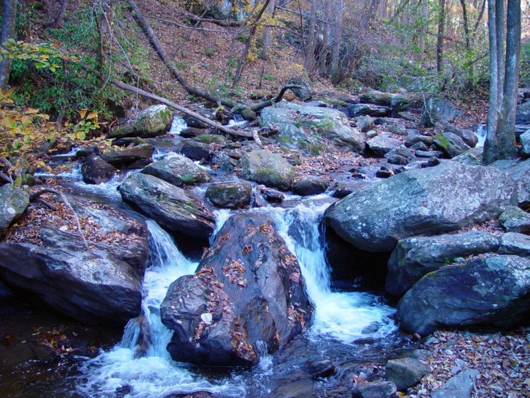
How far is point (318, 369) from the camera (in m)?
5.094
